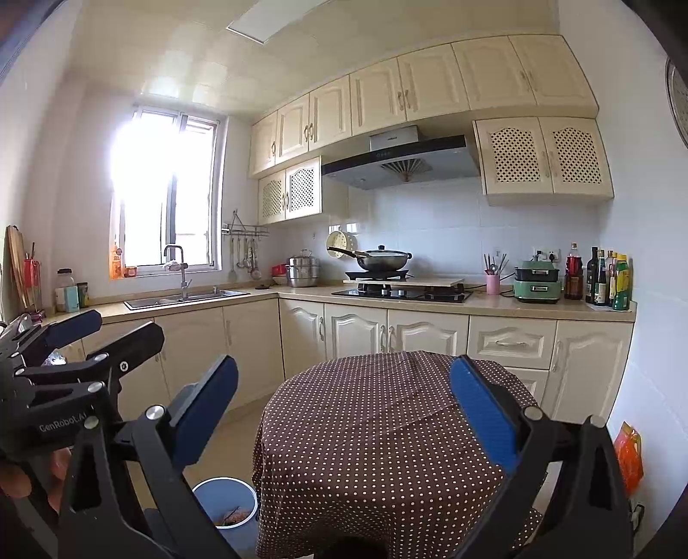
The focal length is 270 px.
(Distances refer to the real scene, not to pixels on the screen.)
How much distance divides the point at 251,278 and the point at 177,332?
108.0 centimetres

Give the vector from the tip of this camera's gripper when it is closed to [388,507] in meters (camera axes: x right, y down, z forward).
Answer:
(0.060, 0.267, 0.129)

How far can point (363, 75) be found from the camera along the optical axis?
4.601ft

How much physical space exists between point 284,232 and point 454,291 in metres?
1.715

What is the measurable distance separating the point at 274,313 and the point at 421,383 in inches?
53.87

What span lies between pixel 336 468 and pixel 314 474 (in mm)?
37

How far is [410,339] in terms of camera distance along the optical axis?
1.240 m

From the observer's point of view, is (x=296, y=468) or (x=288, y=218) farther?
(x=288, y=218)

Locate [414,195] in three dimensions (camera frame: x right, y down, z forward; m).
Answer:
(0.497, -0.596, 1.747)

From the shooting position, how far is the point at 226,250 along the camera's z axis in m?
2.064

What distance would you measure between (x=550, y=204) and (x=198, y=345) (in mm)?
2199

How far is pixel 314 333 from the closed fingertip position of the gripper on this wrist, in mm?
1530

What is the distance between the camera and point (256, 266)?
229.1 cm

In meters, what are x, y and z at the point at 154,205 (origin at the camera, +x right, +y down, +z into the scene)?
(-1.440, -0.579, 1.597)

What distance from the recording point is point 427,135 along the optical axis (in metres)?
1.413

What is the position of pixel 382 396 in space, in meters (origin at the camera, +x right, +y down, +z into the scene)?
(0.088, 0.257, 0.549)

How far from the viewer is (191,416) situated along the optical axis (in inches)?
2.83

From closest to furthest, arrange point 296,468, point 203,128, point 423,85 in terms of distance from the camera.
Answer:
point 296,468 → point 423,85 → point 203,128

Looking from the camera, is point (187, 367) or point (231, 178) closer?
point (187, 367)

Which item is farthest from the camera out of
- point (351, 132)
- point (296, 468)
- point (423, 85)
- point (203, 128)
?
point (203, 128)

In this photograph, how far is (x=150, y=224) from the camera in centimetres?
157.8

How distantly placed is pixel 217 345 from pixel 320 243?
122.6 cm

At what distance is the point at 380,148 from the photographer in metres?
1.462

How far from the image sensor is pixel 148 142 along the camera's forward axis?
4.897ft

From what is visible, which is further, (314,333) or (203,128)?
(203,128)

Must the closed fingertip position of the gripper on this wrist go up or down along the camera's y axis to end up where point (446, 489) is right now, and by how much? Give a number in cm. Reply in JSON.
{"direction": "down", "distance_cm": 24.5}

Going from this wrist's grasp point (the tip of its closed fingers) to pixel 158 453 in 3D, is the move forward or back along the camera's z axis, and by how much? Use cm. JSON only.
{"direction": "back", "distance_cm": 8.0}
